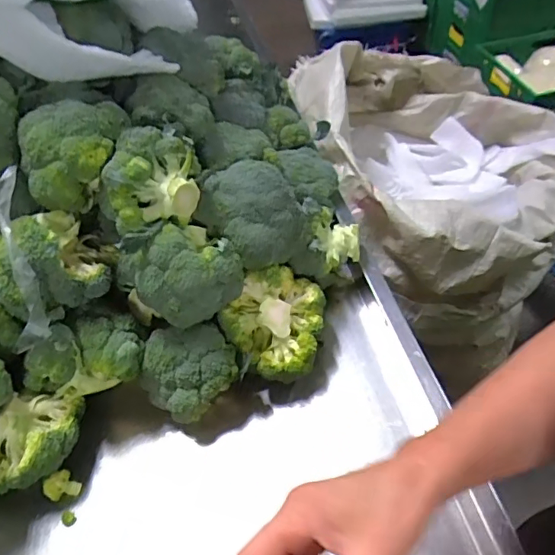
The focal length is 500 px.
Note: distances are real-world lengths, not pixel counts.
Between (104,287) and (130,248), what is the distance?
7.1 centimetres

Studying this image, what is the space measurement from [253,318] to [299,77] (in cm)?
80.3

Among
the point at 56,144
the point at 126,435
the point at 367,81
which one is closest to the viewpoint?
the point at 56,144

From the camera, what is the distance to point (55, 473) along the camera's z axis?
533 mm

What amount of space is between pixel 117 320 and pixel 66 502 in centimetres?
20.1

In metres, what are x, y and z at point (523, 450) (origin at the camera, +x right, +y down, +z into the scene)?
(0.162, 0.114, 0.330)

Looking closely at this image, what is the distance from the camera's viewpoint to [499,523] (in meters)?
0.451

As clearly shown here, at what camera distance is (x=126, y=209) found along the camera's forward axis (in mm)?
498

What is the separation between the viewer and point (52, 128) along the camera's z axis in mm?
495

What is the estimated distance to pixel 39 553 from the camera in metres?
0.503

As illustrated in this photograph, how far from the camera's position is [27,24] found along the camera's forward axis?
544 mm

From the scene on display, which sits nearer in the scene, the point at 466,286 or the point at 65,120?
the point at 65,120

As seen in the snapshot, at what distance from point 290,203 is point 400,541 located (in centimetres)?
39.4

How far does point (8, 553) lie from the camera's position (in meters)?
0.509

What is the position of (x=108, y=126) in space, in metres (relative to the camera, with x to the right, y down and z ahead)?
(-0.175, -0.156, 0.519)

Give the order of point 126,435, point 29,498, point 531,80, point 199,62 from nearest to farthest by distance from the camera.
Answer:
point 29,498, point 126,435, point 199,62, point 531,80

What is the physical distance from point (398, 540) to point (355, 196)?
67.3 centimetres

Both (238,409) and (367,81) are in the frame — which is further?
(367,81)

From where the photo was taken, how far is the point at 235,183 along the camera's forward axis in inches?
22.06

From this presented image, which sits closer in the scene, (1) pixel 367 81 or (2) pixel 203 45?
(2) pixel 203 45

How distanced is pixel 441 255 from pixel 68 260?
24.01 inches

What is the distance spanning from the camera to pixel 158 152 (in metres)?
0.510

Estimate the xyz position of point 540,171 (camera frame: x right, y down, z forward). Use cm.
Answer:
(59.6, -24.0, 114.0)
